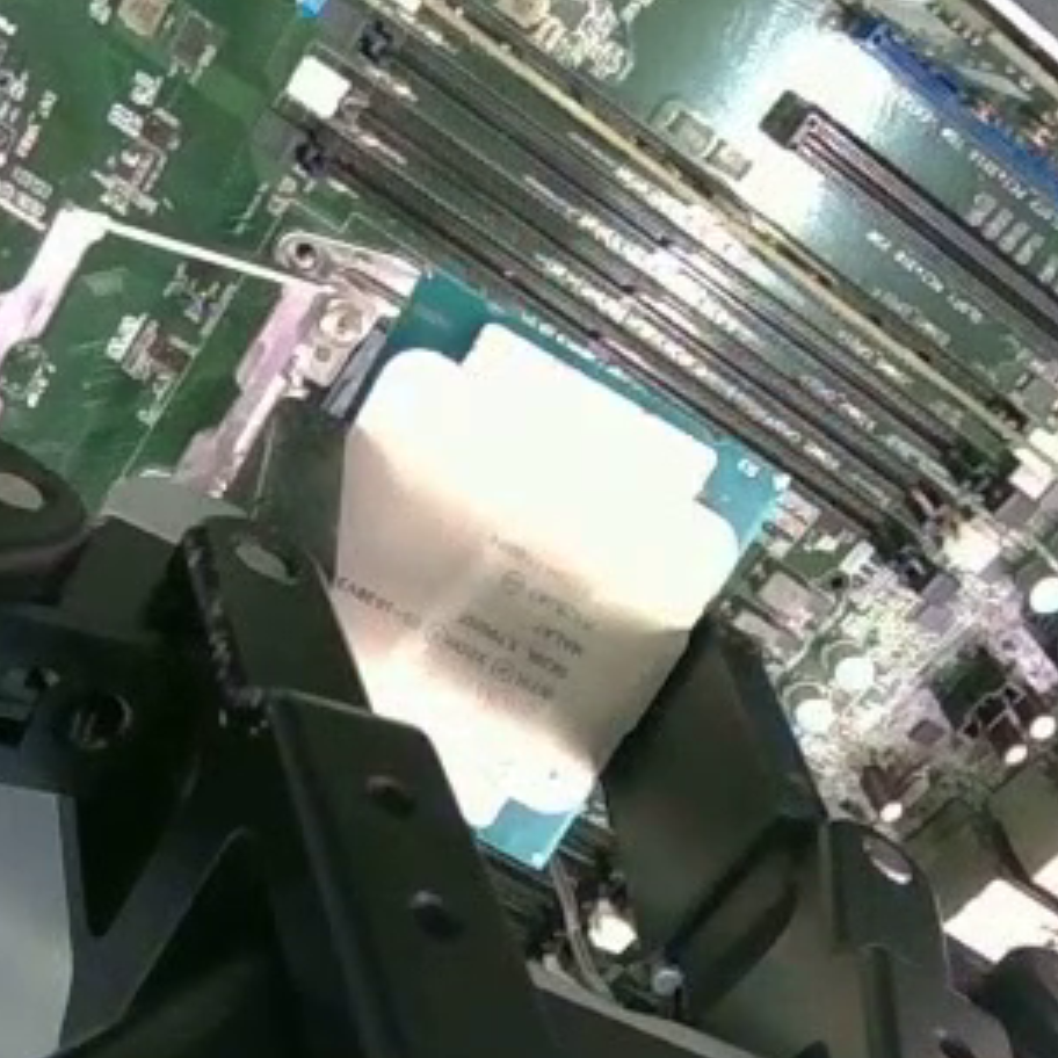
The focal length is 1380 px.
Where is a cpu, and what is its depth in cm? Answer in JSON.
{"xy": [527, 600], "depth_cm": 14.2}
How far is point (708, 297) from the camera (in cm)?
25.5
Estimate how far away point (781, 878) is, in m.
0.12
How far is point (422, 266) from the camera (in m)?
0.25
